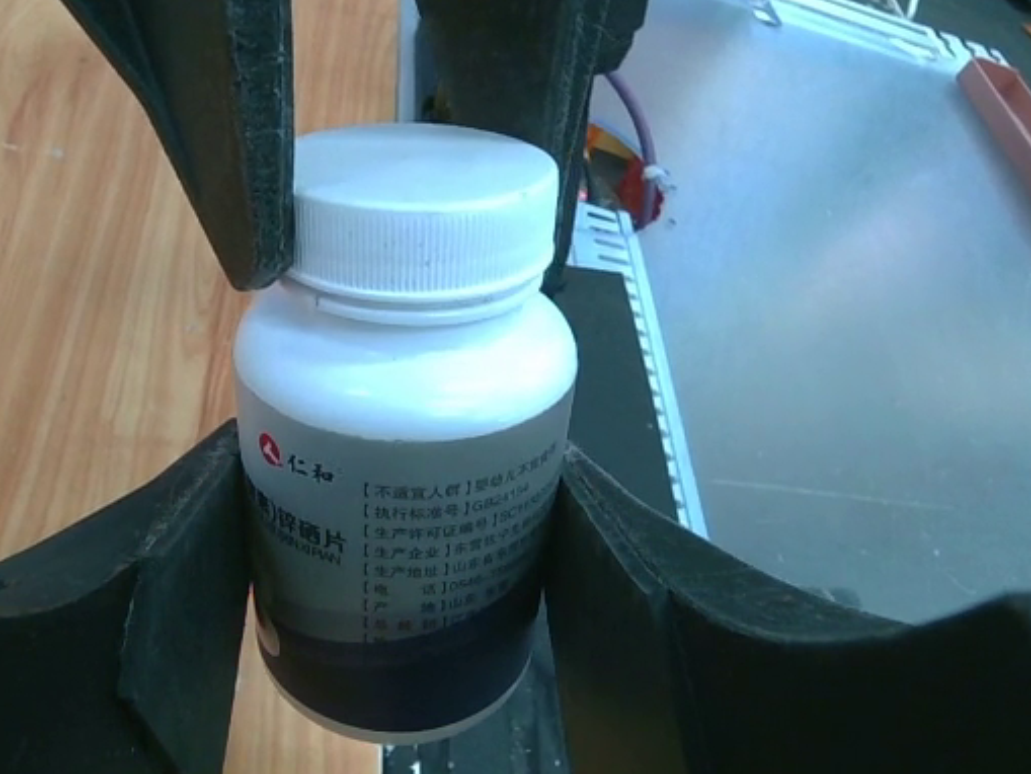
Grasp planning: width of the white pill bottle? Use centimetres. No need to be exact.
4 centimeters.
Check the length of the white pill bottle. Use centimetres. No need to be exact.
9 centimeters.
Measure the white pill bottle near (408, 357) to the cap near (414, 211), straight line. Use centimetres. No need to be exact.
2 centimeters.
